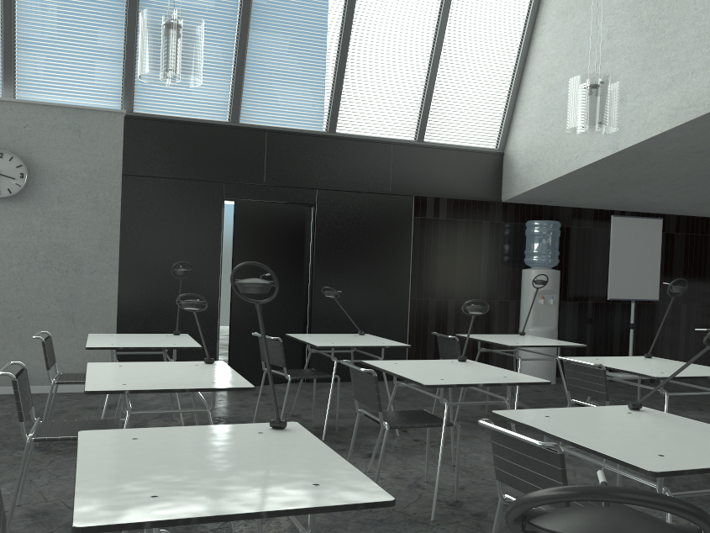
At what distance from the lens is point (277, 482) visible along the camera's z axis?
1835 millimetres

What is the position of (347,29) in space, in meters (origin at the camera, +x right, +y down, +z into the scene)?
(-0.07, -2.32, 7.34)

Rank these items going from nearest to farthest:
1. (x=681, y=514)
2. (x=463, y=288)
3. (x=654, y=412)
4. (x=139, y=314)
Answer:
(x=681, y=514)
(x=654, y=412)
(x=139, y=314)
(x=463, y=288)

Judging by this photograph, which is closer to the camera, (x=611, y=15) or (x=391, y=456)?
(x=391, y=456)

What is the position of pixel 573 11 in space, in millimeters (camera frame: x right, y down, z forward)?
(2132, -2487, 7269)

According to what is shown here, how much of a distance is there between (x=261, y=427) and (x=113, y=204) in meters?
4.80

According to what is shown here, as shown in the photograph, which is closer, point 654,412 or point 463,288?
point 654,412

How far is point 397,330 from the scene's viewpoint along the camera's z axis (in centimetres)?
792

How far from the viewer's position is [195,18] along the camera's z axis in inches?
171

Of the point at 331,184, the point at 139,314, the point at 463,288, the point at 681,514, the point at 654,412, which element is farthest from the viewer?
the point at 463,288

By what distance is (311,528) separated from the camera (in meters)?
1.81

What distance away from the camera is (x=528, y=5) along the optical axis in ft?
25.8

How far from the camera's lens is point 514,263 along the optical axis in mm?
8356

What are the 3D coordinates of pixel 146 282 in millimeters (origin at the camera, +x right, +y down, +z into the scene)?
(-1957, 155, 7052)

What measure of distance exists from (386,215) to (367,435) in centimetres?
312

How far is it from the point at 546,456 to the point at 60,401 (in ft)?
16.5

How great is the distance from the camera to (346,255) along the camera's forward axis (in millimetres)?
7710

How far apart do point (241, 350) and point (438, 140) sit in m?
3.08

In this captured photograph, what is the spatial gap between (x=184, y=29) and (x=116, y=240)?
9.70ft

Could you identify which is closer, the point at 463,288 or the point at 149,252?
the point at 149,252

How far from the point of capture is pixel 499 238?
27.2 ft

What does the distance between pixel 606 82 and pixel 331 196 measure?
321 centimetres

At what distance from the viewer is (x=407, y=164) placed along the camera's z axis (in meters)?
7.92
